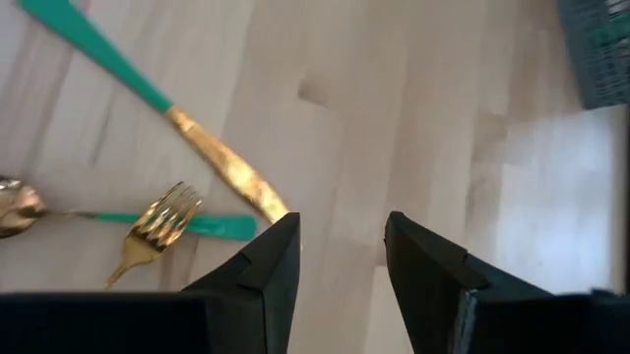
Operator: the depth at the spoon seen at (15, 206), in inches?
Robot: 6.5 in
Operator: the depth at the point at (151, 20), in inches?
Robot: 8.1 in
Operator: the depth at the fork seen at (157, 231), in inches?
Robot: 7.5 in
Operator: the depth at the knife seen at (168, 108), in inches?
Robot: 8.1 in
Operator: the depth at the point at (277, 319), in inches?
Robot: 2.6 in
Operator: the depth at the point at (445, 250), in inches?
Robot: 2.9 in
